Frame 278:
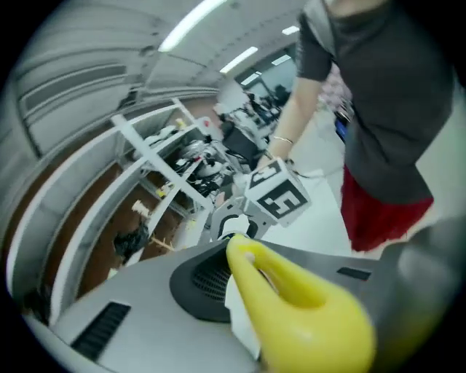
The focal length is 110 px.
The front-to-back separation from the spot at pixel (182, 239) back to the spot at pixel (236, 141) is 31 cm.
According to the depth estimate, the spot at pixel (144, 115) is 93 cm from the camera.
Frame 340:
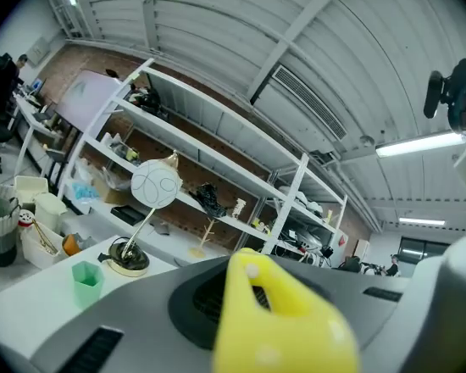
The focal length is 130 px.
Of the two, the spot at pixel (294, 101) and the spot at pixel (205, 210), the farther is the spot at pixel (294, 101).
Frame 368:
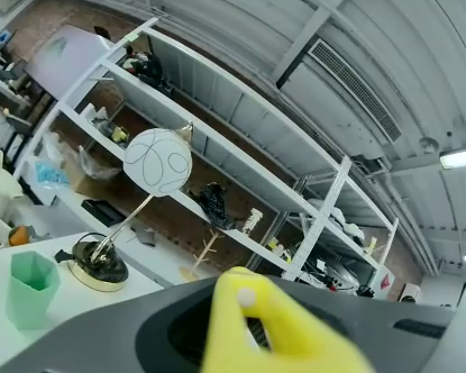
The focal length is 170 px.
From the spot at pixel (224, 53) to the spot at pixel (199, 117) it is 87 cm.
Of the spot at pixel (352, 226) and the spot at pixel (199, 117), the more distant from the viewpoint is the spot at pixel (199, 117).
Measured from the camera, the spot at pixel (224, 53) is 170 cm away.
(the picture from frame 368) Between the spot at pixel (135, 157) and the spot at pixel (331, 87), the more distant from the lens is the spot at pixel (331, 87).
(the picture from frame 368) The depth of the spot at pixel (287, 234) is 174 cm.
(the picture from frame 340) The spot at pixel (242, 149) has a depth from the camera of 172 cm.
